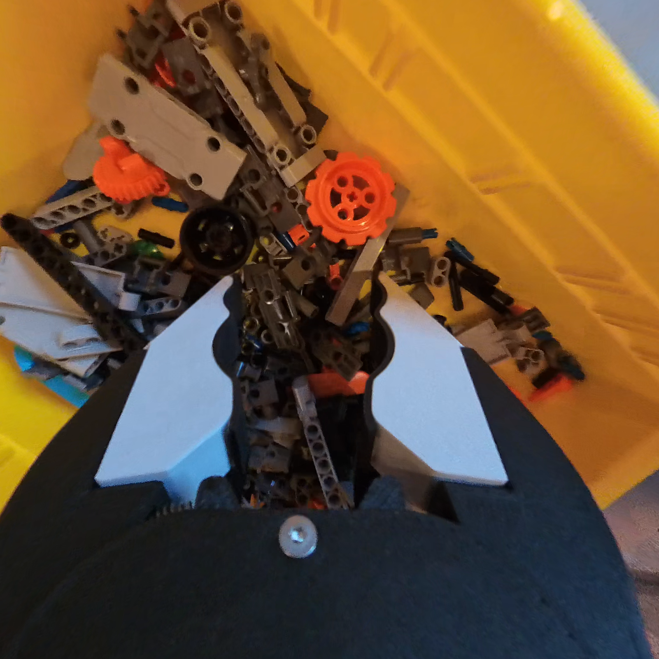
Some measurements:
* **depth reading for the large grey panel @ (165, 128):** 0.114 metres
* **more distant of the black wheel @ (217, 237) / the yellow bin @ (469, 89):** the black wheel
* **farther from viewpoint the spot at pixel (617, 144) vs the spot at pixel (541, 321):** the spot at pixel (541, 321)
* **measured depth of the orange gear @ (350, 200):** 0.148 metres
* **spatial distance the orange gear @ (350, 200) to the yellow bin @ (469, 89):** 0.073 metres
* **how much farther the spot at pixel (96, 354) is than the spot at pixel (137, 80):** 0.037 metres
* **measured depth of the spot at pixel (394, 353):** 0.092 metres
